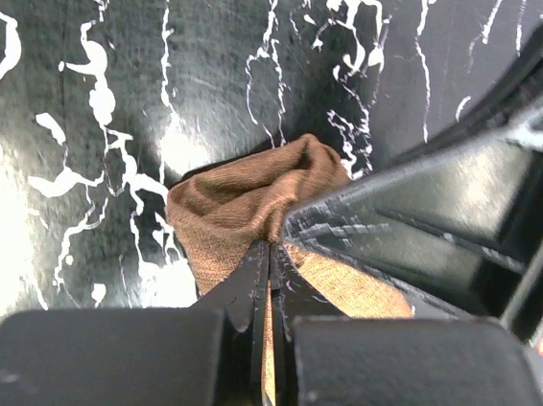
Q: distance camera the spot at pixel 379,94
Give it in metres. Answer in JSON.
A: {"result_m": 0.190}
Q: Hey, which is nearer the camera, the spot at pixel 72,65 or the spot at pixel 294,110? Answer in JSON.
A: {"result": "spot at pixel 72,65"}
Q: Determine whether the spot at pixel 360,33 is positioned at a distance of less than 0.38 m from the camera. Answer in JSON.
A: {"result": true}
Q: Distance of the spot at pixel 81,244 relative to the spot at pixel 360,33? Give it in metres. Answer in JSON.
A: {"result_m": 0.156}
